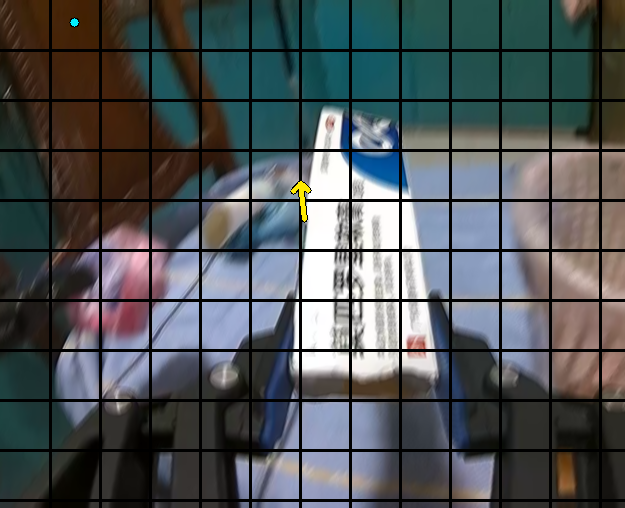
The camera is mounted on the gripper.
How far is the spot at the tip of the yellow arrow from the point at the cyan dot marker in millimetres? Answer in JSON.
{"estimate_mm": 332}
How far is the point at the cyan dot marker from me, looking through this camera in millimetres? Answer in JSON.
{"estimate_mm": 301}
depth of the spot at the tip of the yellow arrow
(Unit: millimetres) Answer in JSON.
{"estimate_mm": 381}
